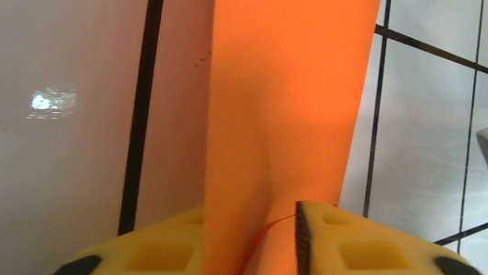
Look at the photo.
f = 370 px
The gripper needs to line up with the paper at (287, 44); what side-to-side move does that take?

right: 0.6 cm

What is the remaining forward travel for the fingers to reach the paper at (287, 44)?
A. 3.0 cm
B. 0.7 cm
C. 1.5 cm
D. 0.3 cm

A. 3.0 cm

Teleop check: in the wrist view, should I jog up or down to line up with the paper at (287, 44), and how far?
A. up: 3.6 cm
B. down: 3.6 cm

A. up: 3.6 cm

